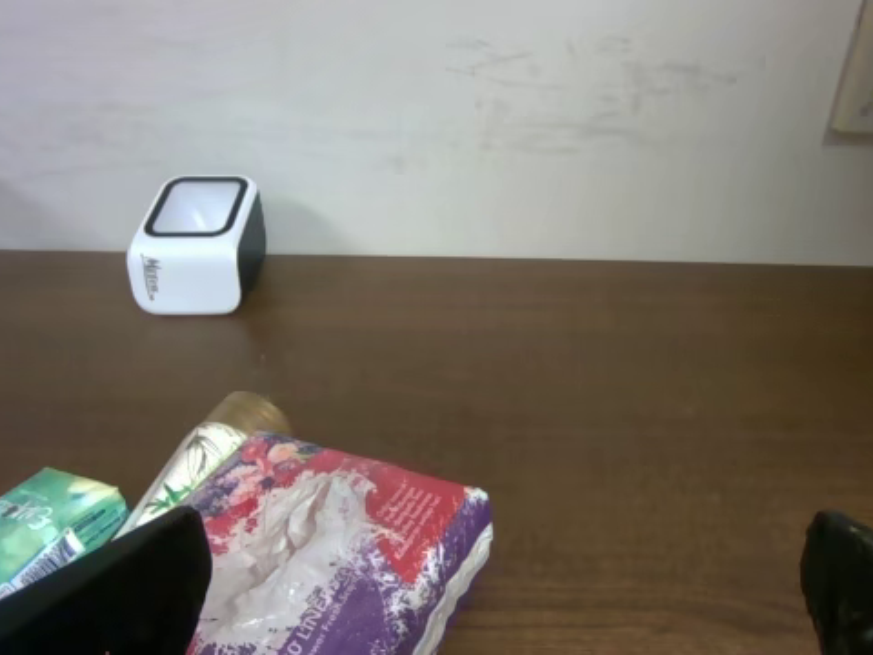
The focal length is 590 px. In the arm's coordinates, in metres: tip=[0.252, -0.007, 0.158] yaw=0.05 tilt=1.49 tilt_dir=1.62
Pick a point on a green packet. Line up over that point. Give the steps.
Green packet: pixel (57, 517)
Where the gripper would land: below the picture
Error right in the picture ≈ -0.204 m
Error up in the picture ≈ 0.125 m
Picture right, in the arm's axes = (cos(yaw), sin(yaw)) = (cos(0.05), sin(0.05)) = (0.999, 0.050)
Picture up, in the arm's axes = (-sin(yaw), cos(yaw)) = (-0.050, 0.999)
Move = error right × picture right + error up × picture up = -0.204 × (0.999, 0.050) + 0.125 × (-0.050, 0.999) = (-0.210, 0.115) m
Goal = tip + move = (0.252, -0.007) + (-0.210, 0.115) = (0.042, 0.108) m
Distance to move = √((-0.210)² + 0.115²) = 0.239 m
Lined up before the move (within 0.02 m)? 0.239 ≥ 0.02, so no
